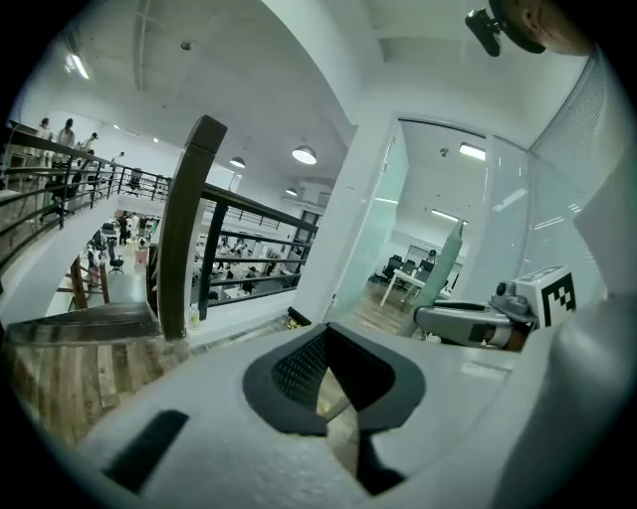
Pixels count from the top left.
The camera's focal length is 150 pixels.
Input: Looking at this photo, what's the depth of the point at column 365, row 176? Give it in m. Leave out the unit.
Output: 1.26
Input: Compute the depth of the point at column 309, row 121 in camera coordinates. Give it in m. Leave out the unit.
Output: 2.85
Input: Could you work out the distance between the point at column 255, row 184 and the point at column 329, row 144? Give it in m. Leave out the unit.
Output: 3.06
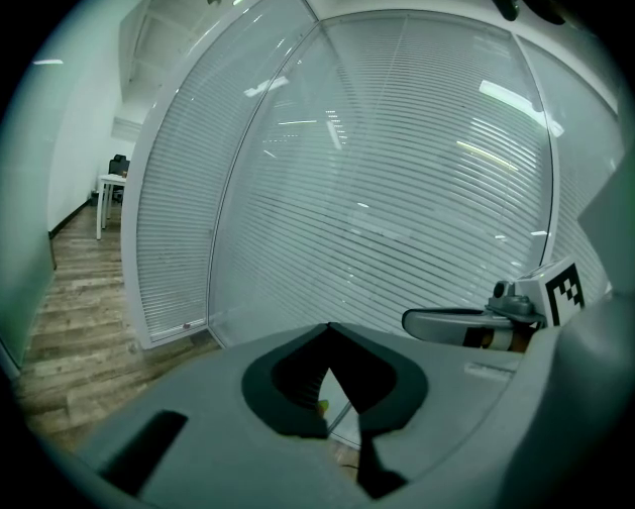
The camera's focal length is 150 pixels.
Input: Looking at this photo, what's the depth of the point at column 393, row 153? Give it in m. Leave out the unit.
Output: 0.36
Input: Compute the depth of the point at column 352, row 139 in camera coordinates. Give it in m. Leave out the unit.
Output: 0.41
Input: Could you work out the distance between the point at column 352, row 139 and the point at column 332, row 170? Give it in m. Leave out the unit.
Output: 0.12
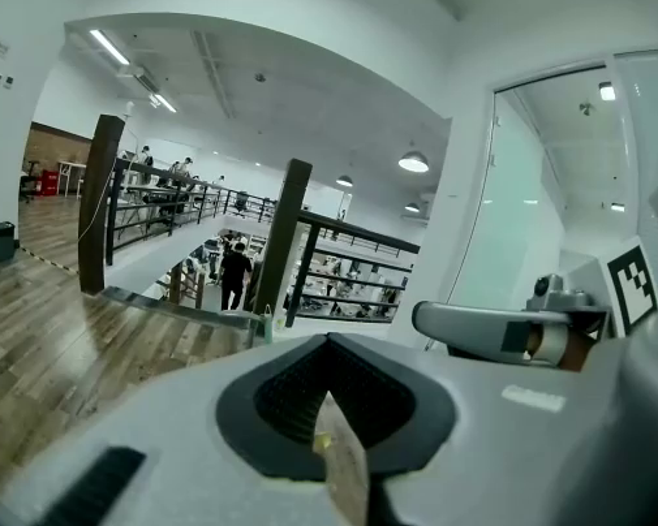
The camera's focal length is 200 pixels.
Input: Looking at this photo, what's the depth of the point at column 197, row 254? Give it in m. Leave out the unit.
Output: 6.04
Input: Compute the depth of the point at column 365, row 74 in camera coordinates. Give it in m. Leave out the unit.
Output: 1.14
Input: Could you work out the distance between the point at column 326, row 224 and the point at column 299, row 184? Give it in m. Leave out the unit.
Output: 0.33
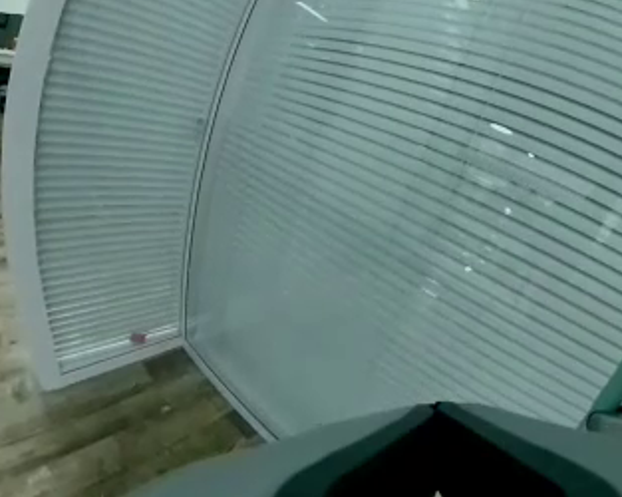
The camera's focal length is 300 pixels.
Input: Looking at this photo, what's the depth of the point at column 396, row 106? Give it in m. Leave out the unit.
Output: 0.44
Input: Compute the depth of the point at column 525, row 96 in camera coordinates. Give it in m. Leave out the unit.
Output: 0.30
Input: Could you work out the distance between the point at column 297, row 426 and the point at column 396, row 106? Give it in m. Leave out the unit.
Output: 0.72
